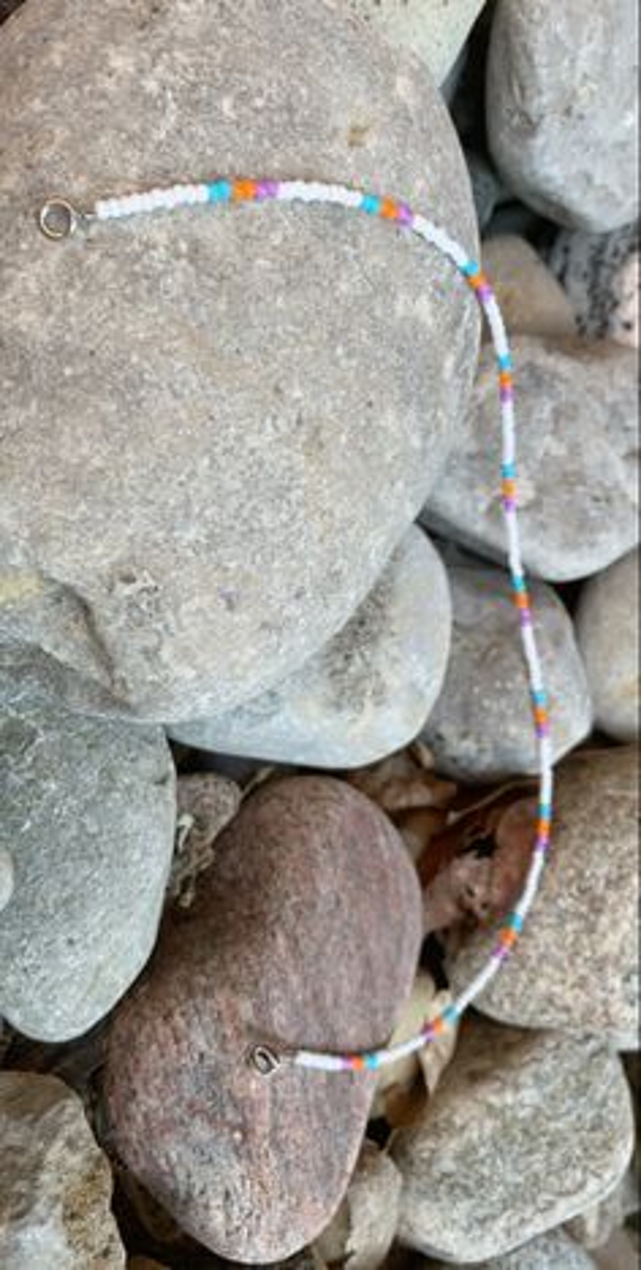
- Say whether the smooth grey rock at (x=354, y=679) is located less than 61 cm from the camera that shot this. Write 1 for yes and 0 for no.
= 1
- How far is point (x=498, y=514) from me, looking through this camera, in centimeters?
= 50.4
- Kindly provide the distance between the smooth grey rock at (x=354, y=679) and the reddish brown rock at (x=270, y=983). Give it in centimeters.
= 7.5
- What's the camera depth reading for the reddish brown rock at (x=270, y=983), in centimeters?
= 44.5
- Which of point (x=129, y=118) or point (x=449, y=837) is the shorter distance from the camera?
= point (x=129, y=118)
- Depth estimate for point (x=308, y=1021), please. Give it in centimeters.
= 45.2
